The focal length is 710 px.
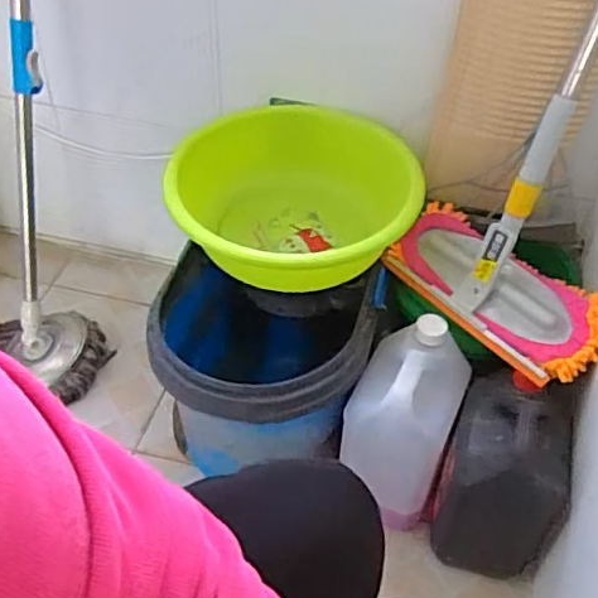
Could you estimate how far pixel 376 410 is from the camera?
34.03 inches

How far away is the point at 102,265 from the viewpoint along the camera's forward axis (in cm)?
139.2

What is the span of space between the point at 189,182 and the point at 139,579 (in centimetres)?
86.5

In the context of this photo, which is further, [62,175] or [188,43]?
[62,175]

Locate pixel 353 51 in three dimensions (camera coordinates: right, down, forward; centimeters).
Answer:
(8.0, -36.1, 104.4)

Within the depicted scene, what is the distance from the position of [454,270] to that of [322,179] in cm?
23.8

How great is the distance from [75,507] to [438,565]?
2.725ft

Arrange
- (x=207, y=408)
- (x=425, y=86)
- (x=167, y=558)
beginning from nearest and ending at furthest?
(x=167, y=558) < (x=207, y=408) < (x=425, y=86)

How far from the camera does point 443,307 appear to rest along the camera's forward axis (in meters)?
0.947

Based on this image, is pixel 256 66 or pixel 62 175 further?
pixel 62 175

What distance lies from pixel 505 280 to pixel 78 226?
84.5 centimetres

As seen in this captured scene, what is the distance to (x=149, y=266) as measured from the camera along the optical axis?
1401 mm

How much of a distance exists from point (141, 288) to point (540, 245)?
0.748 m

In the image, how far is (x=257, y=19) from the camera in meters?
1.062

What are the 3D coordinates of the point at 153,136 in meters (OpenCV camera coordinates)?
(-0.250, -0.278, 1.233)

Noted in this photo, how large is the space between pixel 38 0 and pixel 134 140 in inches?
10.00

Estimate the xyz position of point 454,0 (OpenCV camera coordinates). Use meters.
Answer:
(0.200, -0.383, 0.921)

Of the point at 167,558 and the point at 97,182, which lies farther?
the point at 97,182

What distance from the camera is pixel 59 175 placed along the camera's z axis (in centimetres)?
131.6

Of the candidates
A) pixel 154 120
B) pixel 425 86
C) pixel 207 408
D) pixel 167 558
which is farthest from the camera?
pixel 154 120

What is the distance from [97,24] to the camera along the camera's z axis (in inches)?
44.80

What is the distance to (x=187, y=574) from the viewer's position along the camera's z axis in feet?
0.955

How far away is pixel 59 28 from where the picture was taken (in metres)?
1.148
